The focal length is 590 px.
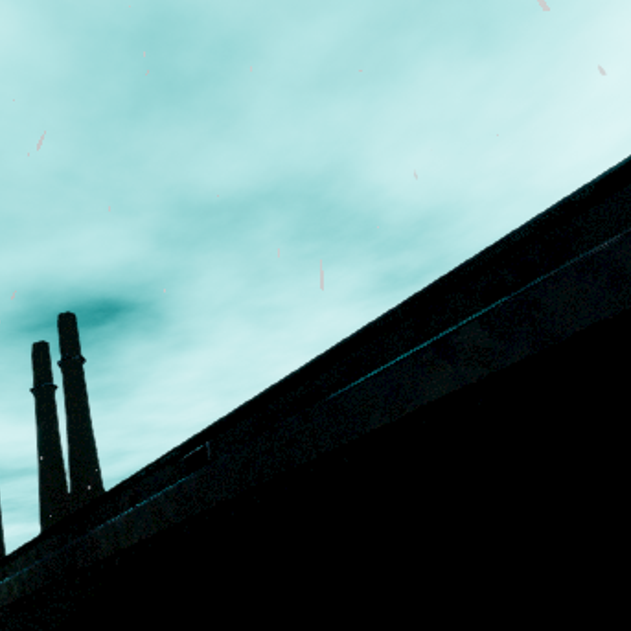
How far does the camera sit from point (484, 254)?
119cm

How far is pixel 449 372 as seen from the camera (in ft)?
4.02

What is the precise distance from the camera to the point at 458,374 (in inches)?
47.7

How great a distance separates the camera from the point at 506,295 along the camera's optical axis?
1.21 meters

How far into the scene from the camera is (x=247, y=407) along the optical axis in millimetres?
1671

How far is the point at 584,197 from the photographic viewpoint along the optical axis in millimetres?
1092

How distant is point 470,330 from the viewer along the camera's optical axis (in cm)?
120

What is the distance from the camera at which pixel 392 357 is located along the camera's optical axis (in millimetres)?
1388

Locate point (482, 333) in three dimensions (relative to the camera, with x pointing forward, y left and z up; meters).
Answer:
(1.18, -0.32, -0.03)

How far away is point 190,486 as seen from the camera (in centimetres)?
181
